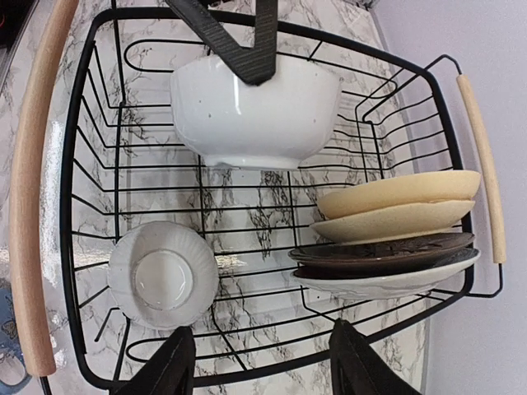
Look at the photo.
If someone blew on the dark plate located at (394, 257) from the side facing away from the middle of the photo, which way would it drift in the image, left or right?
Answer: left
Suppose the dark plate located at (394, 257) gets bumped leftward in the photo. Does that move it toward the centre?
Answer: yes
